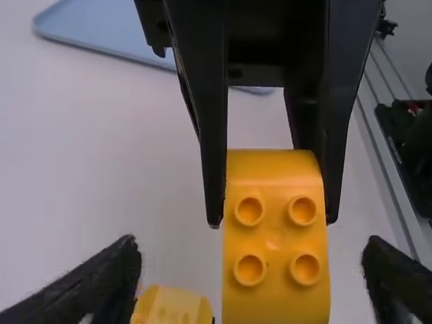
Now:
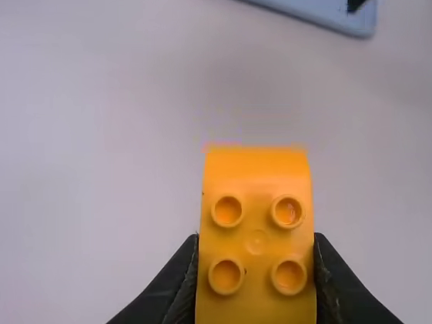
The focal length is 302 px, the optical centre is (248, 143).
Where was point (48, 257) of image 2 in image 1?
out of view
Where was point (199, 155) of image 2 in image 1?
[94, 239]
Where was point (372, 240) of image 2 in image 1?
hidden
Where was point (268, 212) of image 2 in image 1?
moved
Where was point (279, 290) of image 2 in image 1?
moved
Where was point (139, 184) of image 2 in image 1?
[16, 289]
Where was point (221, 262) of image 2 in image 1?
moved
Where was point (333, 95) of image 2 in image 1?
hidden
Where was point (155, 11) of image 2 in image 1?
[46, 81]
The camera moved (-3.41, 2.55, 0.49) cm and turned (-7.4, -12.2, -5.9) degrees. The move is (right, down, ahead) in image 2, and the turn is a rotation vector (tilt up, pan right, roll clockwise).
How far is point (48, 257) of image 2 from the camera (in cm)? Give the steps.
In image 1: out of view, so can't triangulate
Depth ≈ 21.4 cm
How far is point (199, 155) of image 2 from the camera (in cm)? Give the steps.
In image 1: (94, 239)
Lens distortion: small
With the camera's turn undone = (94, 239) rotated by (7.4, 12.2, 5.9) degrees = (165, 180)
Shift in x = 165 − 199 = -34 px
Pixels from centre = 165 − 248 = -83 px
Depth = (focal length × move right − pixels from centre × move ahead) / shift = (302 × (-3.41) − (-83) × 0.49) / (-34) = (-1029.82 − (-40.67)) / (-34) = -989.15 / (-34) = 29.1 cm
